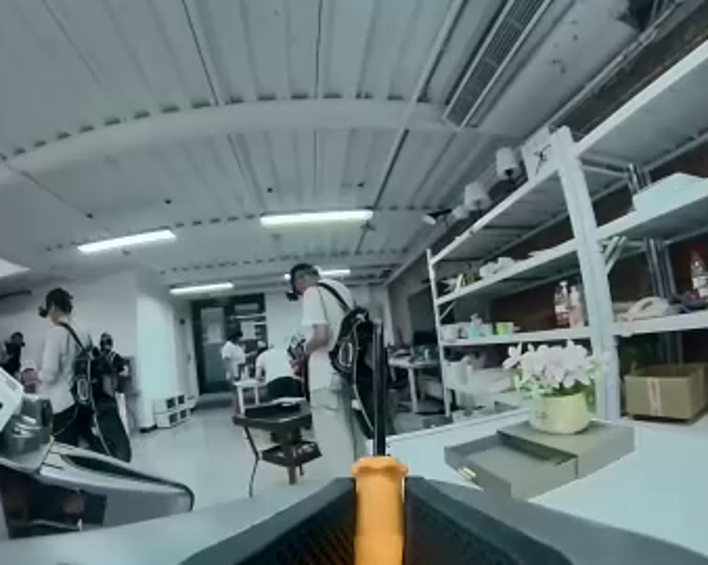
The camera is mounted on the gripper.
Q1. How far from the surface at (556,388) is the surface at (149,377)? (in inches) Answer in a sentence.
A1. The segment joining the surface at (149,377) and the surface at (556,388) has a length of 229.9in.

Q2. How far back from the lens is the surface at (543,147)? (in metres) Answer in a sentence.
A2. The distance between the lens and the surface at (543,147) is 1.520m.

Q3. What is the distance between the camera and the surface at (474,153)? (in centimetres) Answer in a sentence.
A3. The surface at (474,153) has a depth from the camera of 304.5cm.

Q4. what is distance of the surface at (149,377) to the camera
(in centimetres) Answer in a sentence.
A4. The surface at (149,377) sits 471.9cm from the camera.

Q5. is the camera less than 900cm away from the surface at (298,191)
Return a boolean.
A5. True

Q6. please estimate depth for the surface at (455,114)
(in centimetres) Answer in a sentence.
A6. From the lens, the surface at (455,114) is about 213.2cm away.

